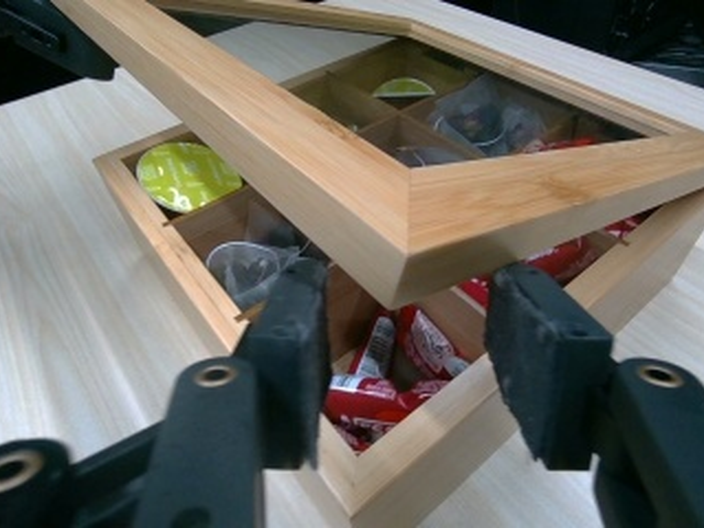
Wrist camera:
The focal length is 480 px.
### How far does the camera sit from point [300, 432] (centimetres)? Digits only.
7.2

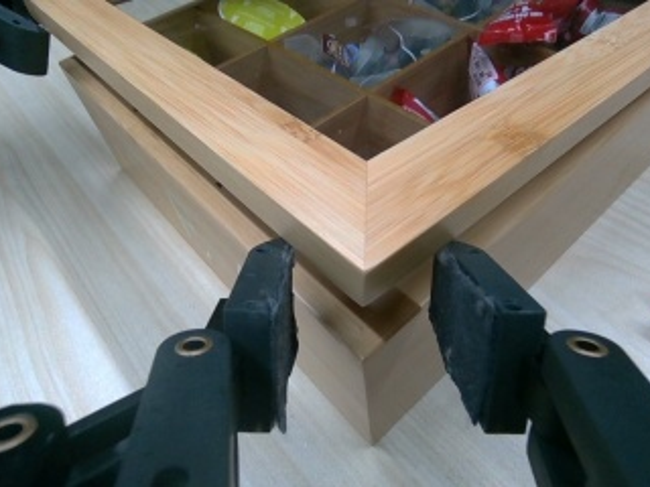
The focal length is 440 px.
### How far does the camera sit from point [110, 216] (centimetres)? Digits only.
25.7

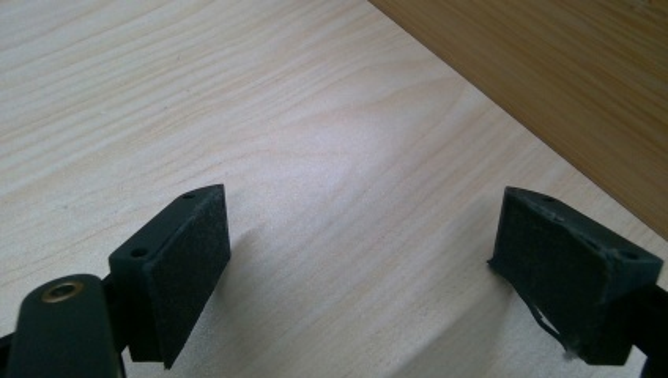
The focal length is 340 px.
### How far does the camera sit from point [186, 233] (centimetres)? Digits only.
7.1

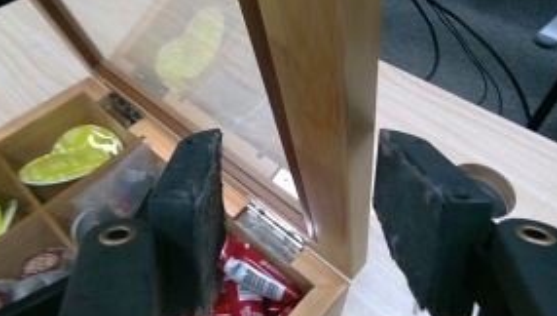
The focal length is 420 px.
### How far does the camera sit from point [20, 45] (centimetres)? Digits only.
44.5

